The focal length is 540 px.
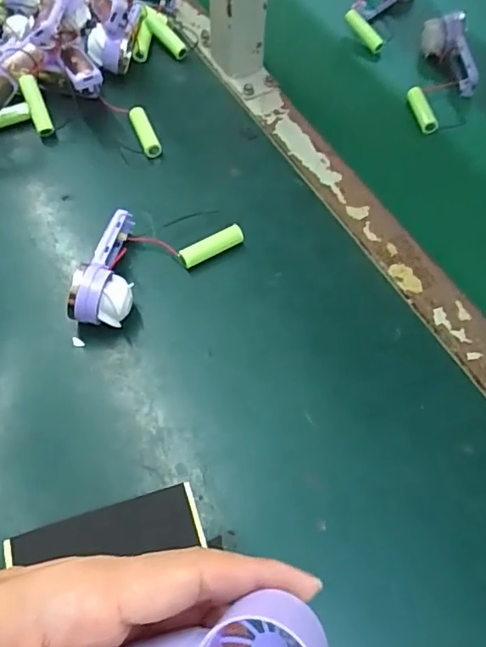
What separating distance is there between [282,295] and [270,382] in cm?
7.1

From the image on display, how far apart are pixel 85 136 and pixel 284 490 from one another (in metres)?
0.34

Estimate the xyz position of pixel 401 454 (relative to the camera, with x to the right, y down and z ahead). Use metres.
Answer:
(0.100, 0.083, 0.338)

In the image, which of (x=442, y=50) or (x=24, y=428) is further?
(x=442, y=50)

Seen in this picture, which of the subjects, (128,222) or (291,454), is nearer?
(291,454)

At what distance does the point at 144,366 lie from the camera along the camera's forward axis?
364 millimetres

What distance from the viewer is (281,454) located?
0.34 m

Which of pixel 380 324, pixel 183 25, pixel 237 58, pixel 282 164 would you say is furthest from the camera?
pixel 183 25

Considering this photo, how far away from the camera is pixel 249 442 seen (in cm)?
33.7

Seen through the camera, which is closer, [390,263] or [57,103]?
[390,263]

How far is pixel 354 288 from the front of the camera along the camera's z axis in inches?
15.74

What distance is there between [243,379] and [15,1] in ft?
1.36

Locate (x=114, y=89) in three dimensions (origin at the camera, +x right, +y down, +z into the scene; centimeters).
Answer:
(-11.6, -21.2, 48.9)

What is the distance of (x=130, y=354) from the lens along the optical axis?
1.206ft

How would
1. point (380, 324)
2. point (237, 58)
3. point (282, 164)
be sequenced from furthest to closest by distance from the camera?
point (237, 58) → point (282, 164) → point (380, 324)

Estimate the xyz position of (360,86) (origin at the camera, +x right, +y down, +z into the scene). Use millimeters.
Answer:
(119, -238, 542)

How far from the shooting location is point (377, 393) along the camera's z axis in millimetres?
354

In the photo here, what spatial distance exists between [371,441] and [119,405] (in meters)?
0.16

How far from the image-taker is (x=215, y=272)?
40.2 centimetres

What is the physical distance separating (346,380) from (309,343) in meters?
0.04

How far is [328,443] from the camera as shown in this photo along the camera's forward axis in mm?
340

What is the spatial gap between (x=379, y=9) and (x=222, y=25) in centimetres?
22.4

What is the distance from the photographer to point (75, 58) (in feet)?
1.52
